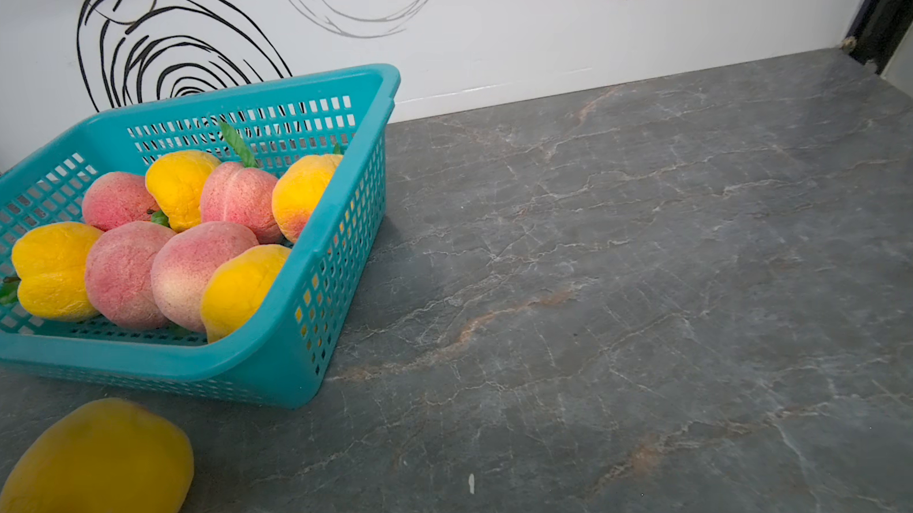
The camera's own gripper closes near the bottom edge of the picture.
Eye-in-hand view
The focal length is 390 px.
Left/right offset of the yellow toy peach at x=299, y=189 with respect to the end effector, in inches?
3.6 inches left
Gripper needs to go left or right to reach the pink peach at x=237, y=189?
left
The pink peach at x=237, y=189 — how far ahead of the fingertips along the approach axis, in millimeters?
~246 millimeters
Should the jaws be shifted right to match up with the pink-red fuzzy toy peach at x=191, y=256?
no
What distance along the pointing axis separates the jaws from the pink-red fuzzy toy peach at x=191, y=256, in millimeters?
~174 millimeters
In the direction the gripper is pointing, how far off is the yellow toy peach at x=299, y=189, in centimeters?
~22.3 centimeters
